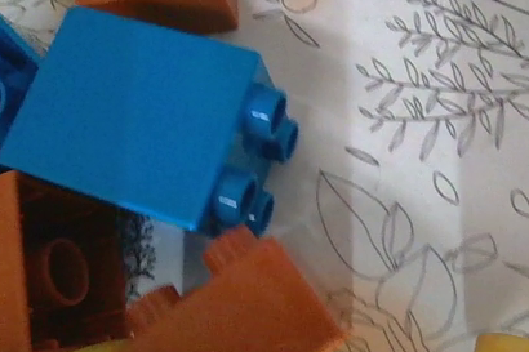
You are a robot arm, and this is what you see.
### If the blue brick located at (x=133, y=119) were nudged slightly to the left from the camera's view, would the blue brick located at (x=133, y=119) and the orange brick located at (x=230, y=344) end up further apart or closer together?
Further apart

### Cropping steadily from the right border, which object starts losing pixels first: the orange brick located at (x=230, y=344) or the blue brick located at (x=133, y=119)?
The orange brick

